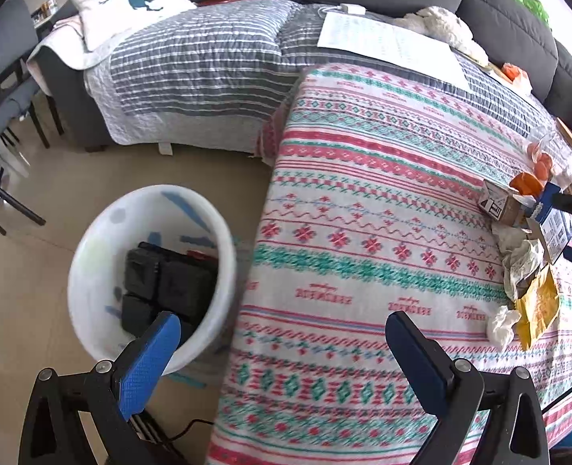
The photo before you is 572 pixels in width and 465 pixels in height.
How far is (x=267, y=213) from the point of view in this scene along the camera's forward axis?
0.705 ft

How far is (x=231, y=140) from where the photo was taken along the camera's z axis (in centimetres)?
56.9

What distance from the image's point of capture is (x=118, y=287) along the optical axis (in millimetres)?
257

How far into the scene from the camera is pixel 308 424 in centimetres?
12.8

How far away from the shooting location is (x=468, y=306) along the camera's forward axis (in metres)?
0.170

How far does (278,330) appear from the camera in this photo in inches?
6.47

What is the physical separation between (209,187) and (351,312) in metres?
0.536

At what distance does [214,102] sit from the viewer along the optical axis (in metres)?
0.470

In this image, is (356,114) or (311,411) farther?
(356,114)

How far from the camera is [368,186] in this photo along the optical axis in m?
0.227

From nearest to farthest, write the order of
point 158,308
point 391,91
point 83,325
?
point 83,325 < point 158,308 < point 391,91

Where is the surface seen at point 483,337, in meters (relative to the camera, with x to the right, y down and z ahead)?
(0.182, 0.094, 0.156)

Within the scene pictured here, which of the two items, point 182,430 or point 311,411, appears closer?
point 311,411

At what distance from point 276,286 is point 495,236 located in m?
0.254

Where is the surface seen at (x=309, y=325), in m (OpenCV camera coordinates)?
(0.016, 0.065, 0.164)

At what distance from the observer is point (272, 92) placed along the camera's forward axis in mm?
429

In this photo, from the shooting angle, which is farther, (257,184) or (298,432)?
(257,184)

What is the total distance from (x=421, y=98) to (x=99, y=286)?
1.749 ft

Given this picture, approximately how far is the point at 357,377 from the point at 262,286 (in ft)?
0.320

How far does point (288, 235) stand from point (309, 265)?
3.2 centimetres

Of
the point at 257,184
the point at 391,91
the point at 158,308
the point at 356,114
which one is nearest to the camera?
the point at 158,308

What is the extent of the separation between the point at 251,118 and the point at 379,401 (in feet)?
1.774

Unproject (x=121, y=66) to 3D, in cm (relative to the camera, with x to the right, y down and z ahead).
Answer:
(-38.6, -39.7, 38.4)
